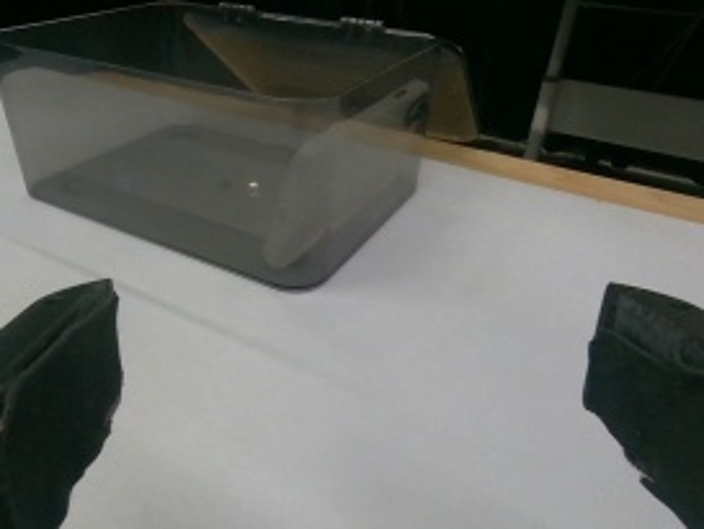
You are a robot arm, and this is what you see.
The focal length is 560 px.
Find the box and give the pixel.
(x=192, y=140)
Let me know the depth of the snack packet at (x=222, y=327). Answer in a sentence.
I can't answer that: there isn't a snack packet in the photo.
